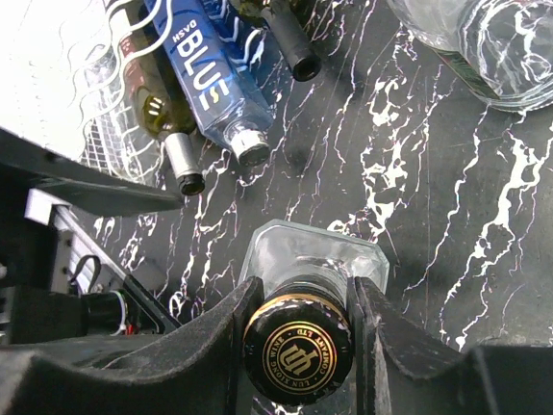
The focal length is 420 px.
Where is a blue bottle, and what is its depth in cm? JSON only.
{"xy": [225, 98], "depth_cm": 39.4}
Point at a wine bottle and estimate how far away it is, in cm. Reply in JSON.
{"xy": [293, 40], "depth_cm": 36.6}
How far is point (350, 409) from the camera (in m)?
0.374
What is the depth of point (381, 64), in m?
0.372
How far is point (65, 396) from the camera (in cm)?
3.9
